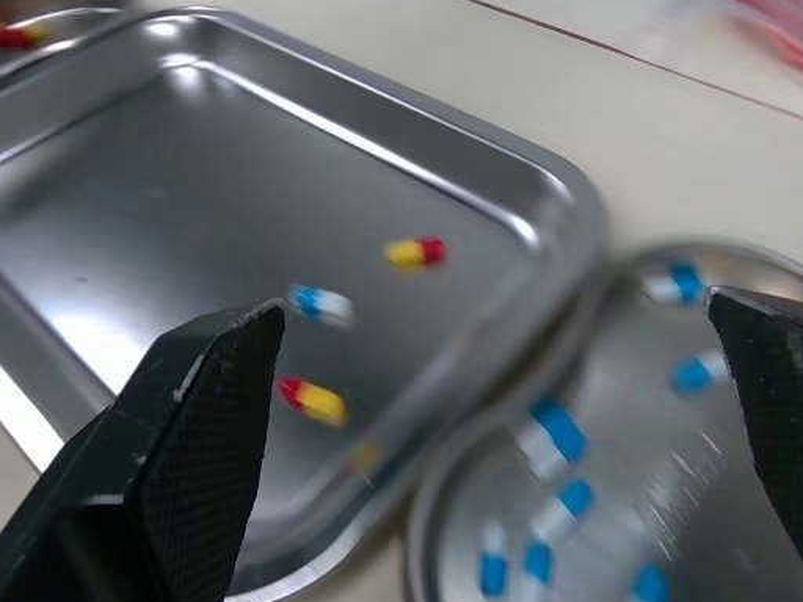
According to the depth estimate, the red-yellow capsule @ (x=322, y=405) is 21.0 centimetres from the camera.
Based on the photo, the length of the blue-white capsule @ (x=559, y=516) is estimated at 2.2 centimetres.
